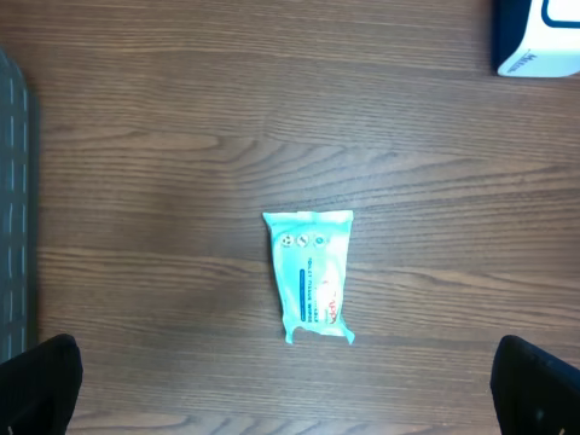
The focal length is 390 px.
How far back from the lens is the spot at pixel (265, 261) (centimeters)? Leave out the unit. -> 40.1
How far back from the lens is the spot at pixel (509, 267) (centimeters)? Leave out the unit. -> 41.8
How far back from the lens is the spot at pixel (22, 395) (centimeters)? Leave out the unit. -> 7.4
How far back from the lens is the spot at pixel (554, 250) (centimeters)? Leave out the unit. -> 42.2
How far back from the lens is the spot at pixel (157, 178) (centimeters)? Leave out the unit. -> 39.5
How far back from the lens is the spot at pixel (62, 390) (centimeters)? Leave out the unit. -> 8.7
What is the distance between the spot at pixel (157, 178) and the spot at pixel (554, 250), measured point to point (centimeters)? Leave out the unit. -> 42.3
